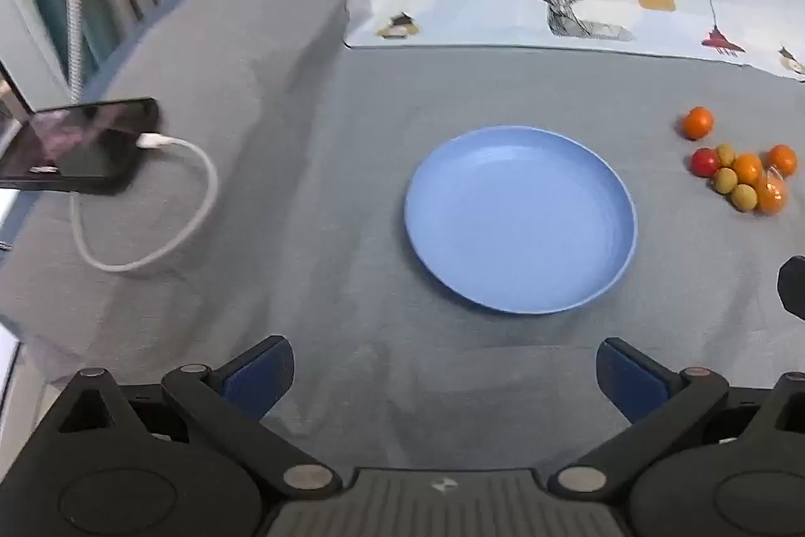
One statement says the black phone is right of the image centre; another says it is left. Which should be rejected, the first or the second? the first
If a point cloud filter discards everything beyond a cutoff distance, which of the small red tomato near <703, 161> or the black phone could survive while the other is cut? the black phone
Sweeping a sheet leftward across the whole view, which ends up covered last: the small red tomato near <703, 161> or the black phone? the black phone
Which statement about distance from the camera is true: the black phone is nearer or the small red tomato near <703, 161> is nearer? the black phone is nearer
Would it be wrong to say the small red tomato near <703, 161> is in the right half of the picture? no
